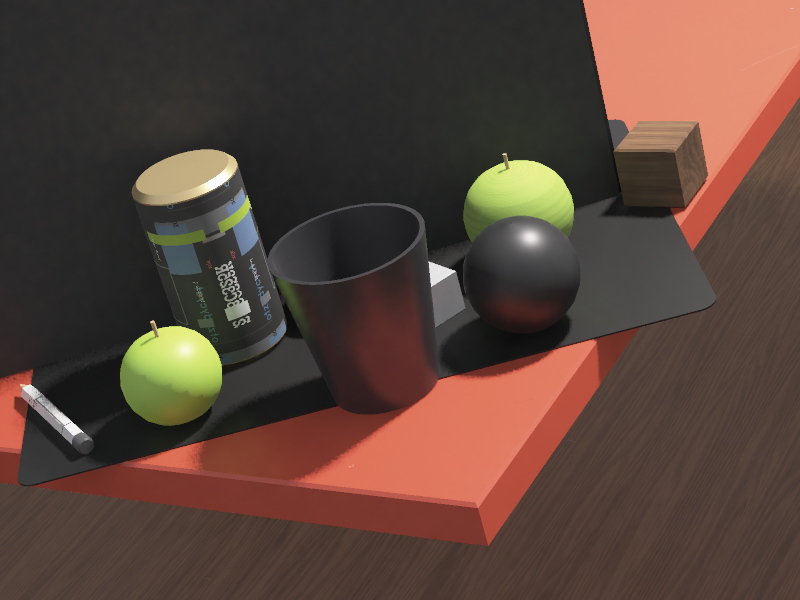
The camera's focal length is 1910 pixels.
Question: How far does the camera sit from the can at (210,253) in mm? Roughly is fine.
Answer: 1138 mm

Question: Depth to the cup at (367,311), please. (in mm) Roughly is fine.
Answer: 1047 mm

Question: In this image, is the point at (715,371) over 6000 mm away from the camera? (Y/N)
Answer: N

Question: Is the ball at (521,274) out past 500 mm from the camera? (Y/N)
Answer: Y

Question: Please estimate how far the cup at (367,311) lies from the ball at (521,274). (in mm) Roughly is fine.
Answer: 97 mm

